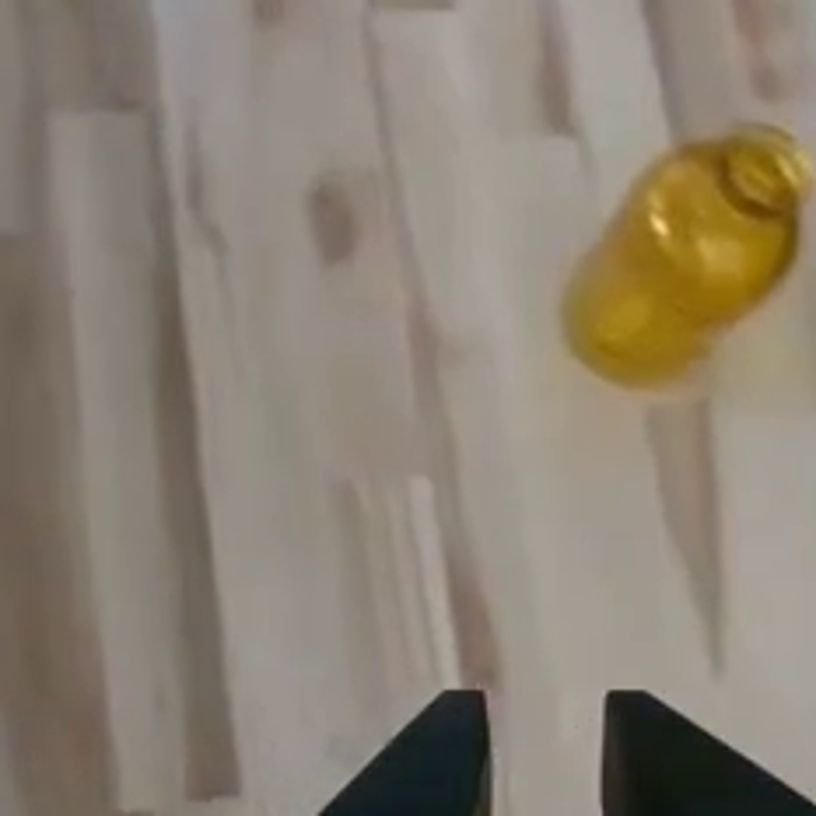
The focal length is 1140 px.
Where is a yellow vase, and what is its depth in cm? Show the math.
Location: (684, 267)
Edges: (631, 192), (750, 311)
Apparent span = √((750 − 631)² + (311 − 192)²) = 168 px
Physical span ≈ 5.9 cm
Depth = focal length × physical span ÷ apparent span = 1140 × 5.9 ÷ 168 = 40.0 cm
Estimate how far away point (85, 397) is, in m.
0.440
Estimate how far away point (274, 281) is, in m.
0.463
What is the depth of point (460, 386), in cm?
46.8
